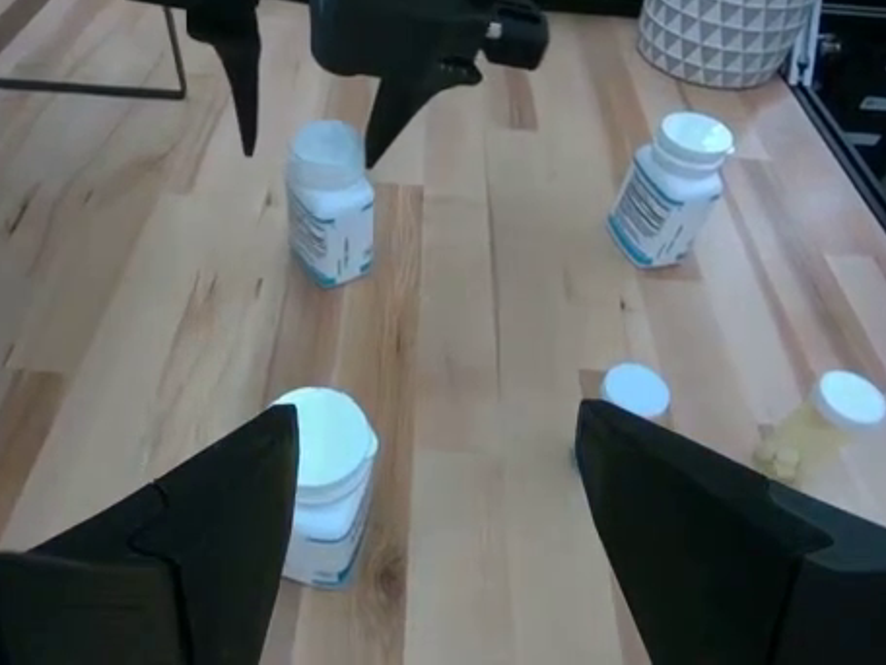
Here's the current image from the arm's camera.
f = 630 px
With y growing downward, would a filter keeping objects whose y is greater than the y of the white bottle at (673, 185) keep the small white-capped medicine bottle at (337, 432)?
yes
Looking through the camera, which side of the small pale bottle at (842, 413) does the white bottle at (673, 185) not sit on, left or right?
right
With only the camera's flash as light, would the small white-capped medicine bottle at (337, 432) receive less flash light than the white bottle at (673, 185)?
no
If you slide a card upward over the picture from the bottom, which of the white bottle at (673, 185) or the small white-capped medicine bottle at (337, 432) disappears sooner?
the small white-capped medicine bottle
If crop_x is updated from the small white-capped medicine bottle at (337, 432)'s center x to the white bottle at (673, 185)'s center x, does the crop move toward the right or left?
right
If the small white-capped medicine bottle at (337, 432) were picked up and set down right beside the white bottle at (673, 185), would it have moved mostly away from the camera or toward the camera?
away from the camera
